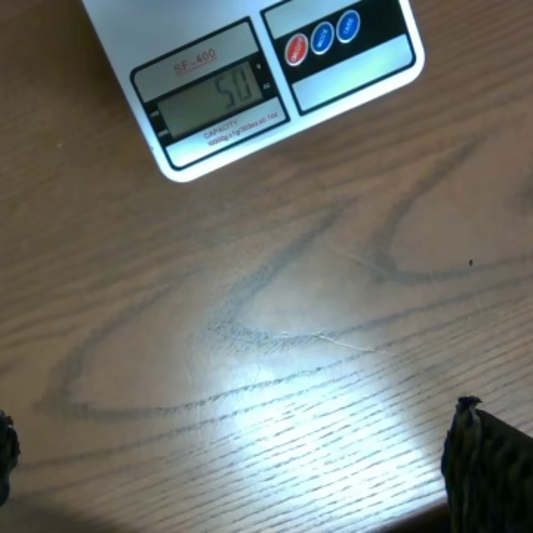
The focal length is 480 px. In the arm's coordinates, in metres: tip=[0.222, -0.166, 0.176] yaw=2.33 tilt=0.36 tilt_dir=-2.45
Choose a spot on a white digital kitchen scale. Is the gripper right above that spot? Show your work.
White digital kitchen scale: at (239, 68)
Going straight down, the gripper lands at: (224, 295)
Gap right in the picture ~ 0.007 m
Gap up in the picture ~ 0.120 m
Picture right, in the arm's axes = (cos(yaw), sin(yaw)) = (cos(2.33), sin(2.33)) = (-0.688, 0.725)
Picture up, in the arm's axes = (-sin(yaw), cos(yaw)) = (-0.725, -0.688)
Move = gap right * picture right + gap up * picture up = 0.007 * (-0.688, 0.725) + 0.120 * (-0.725, -0.688) = (-0.092, -0.077) m
Goal = tip + move = (0.222, -0.166) + (-0.092, -0.077) = (0.130, -0.243) m
Length of the move = sqrt((-0.092)**2 + (-0.077)**2) = 0.120 m
Lined up (within 0.02 m)? 0.120 >= 0.02, so no
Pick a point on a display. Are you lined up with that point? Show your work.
Display: at (225, 94)
Going straight down, the gripper lands at: (224, 295)
Gap right in the picture ~ -0.001 m
Gap up in the picture ~ 0.108 m
Picture right, in the arm's axes = (cos(yaw), sin(yaw)) = (cos(2.33), sin(2.33)) = (-0.688, 0.725)
Picture up, in the arm's axes = (-sin(yaw), cos(yaw)) = (-0.725, -0.688)
Move = gap right * picture right + gap up * picture up = -0.001 * (-0.688, 0.725) + 0.108 * (-0.725, -0.688) = (-0.078, -0.075) m
Goal = tip + move = (0.222, -0.166) + (-0.078, -0.075) = (0.144, -0.241) m
Length of the move = sqrt((-0.078)**2 + (-0.075)**2) = 0.108 m
Lined up (within 0.02 m)? 0.108 >= 0.02, so no
